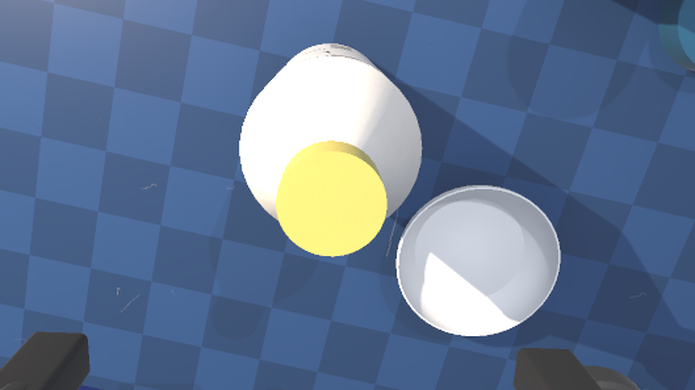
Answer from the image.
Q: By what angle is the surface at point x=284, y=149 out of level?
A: 62°
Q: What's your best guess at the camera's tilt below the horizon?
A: 72°
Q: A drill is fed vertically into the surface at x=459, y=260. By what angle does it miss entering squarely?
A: 0°
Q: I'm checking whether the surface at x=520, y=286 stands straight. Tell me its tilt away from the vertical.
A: 48°
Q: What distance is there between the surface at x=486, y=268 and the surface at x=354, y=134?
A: 9 inches
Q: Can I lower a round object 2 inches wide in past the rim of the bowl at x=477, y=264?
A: Yes
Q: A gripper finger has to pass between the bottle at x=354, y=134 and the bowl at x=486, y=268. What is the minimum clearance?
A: 2 inches
